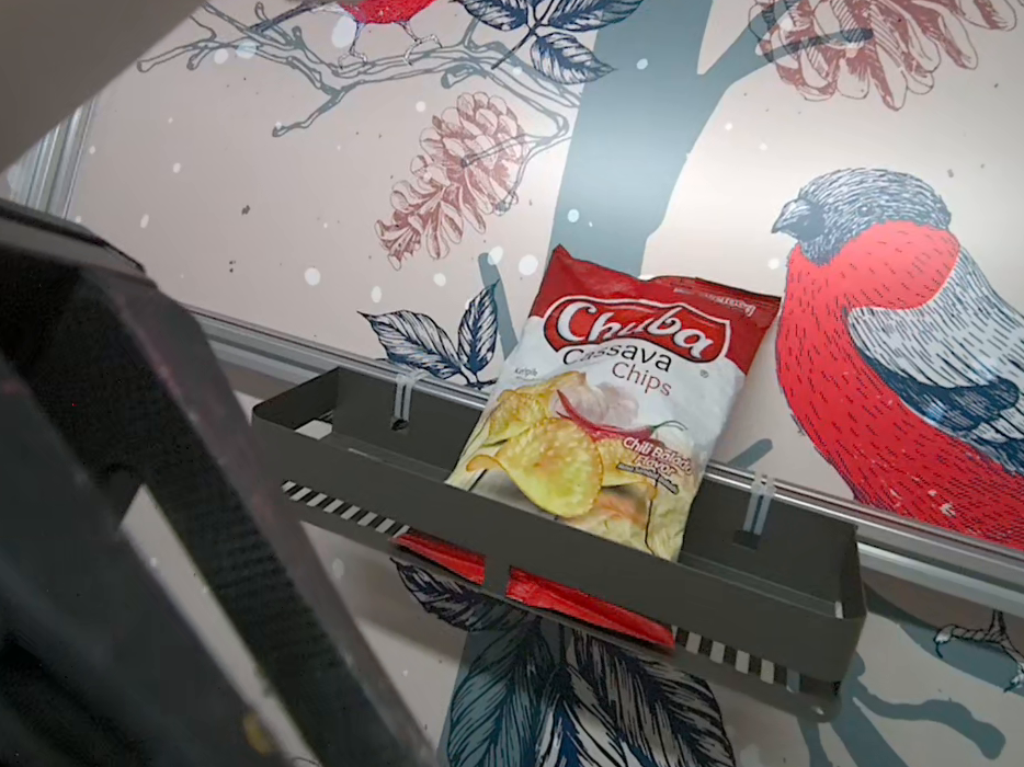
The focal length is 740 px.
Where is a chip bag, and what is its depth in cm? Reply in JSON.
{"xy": [633, 358], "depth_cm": 51.5}
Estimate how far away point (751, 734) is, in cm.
56.1
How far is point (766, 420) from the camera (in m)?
0.576
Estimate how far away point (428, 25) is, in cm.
69.4
